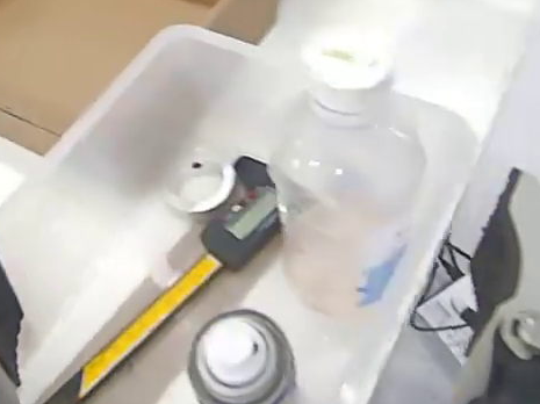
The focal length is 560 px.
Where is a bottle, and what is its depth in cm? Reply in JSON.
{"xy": [348, 157], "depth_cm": 21.8}
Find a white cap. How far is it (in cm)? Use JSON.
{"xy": [348, 67], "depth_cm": 19.5}
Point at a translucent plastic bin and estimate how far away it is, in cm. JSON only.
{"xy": [91, 229], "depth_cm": 35.7}
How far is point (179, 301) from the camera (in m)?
0.336
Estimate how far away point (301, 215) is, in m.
0.252
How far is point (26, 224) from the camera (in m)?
0.299
